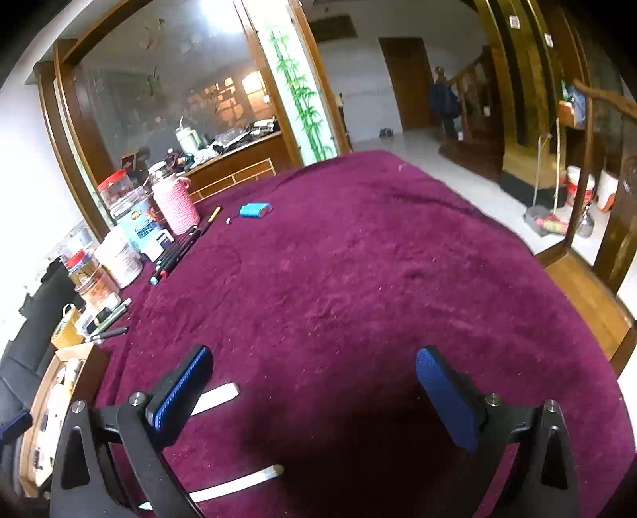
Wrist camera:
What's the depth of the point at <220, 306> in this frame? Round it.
Close to 27 centimeters.

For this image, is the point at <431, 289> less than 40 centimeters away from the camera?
Yes.

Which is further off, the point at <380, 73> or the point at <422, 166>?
The point at <380, 73> is further.

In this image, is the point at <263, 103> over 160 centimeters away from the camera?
No.

